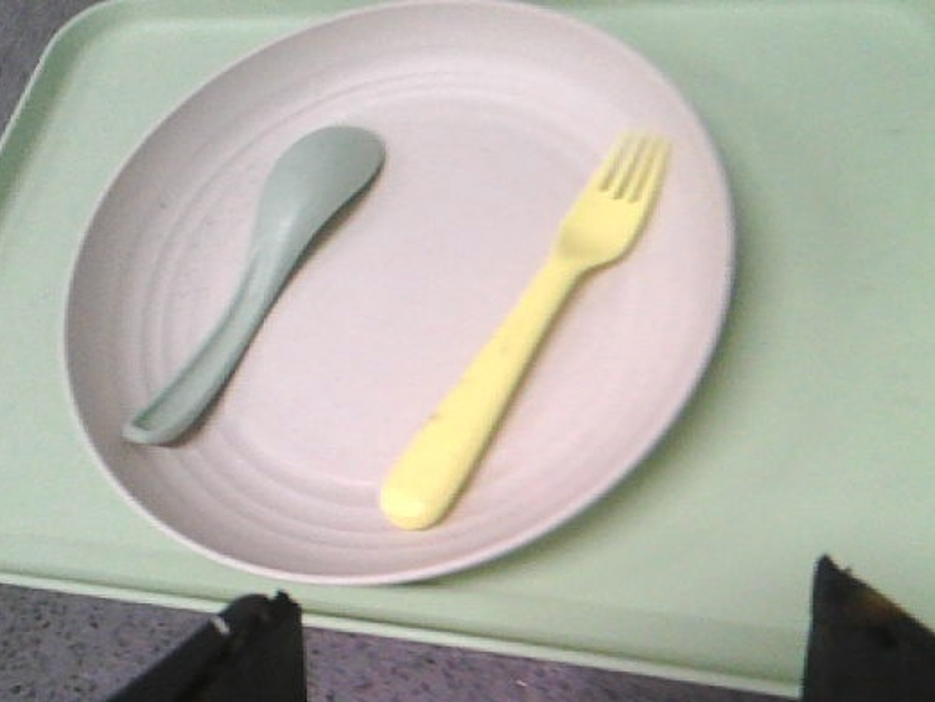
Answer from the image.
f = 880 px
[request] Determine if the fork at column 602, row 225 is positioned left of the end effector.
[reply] nope
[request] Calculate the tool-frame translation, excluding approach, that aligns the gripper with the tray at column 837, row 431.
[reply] right by 9.0 centimetres; down by 3.1 centimetres
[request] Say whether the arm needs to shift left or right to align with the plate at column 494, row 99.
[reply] left
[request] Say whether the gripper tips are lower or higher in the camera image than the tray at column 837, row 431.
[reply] lower
